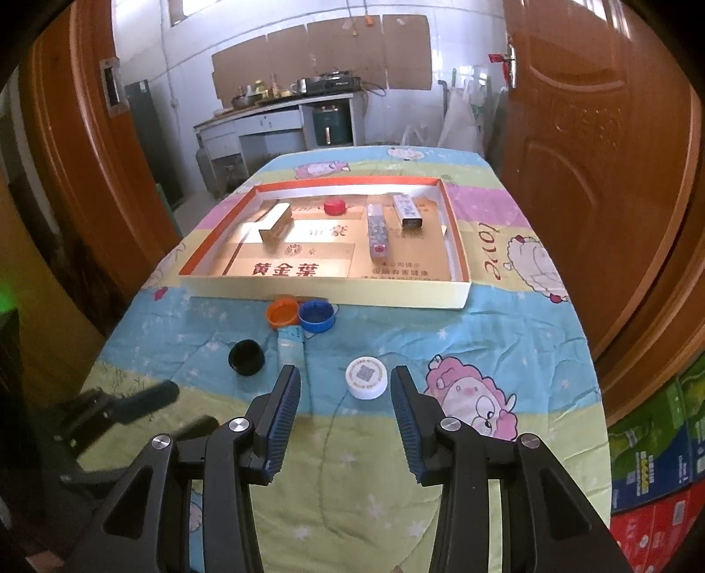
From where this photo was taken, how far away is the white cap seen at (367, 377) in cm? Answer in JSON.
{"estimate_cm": 18.4}
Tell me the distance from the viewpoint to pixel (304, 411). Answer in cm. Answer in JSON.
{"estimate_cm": 18.2}
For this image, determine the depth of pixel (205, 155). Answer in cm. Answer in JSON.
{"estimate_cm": 176.7}
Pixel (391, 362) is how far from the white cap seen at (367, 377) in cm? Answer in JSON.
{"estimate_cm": 2.8}
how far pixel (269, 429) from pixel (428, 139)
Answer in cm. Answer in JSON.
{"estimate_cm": 157.8}
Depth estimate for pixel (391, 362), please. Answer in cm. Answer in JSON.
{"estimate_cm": 20.3}
